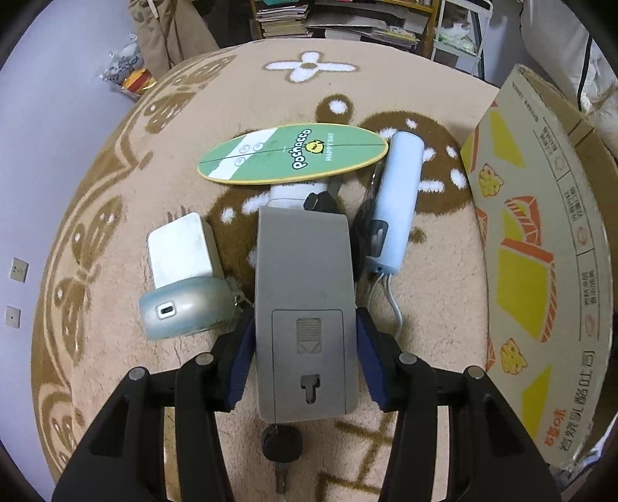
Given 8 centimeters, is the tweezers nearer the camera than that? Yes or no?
I can't tell, because I don't see any tweezers.

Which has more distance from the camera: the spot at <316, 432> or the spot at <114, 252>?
It's the spot at <114, 252>.

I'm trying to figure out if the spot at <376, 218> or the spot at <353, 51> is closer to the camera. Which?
Should be the spot at <376, 218>.

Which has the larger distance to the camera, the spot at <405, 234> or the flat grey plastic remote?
It would be the spot at <405, 234>.

